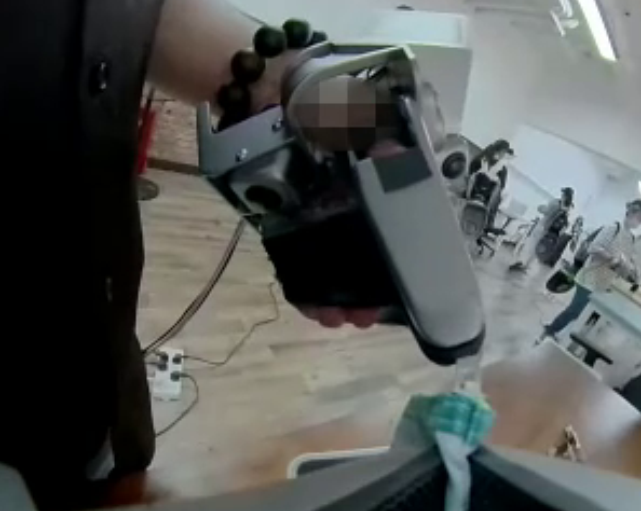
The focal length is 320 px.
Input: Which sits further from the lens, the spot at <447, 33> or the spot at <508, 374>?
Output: spot at <508, 374>
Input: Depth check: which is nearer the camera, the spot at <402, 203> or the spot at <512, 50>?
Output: spot at <402, 203>
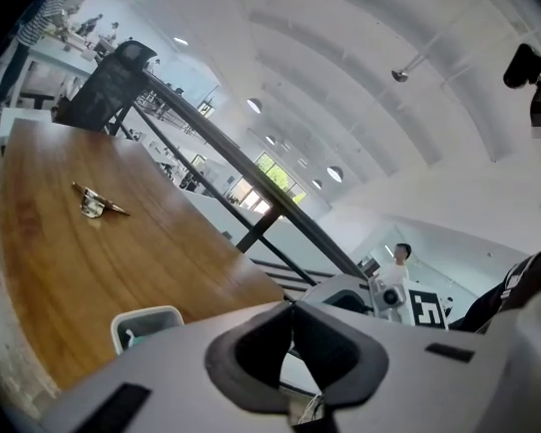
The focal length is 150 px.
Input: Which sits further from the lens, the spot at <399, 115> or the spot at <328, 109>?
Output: spot at <328, 109>
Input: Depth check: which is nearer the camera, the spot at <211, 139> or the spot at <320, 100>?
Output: spot at <211, 139>
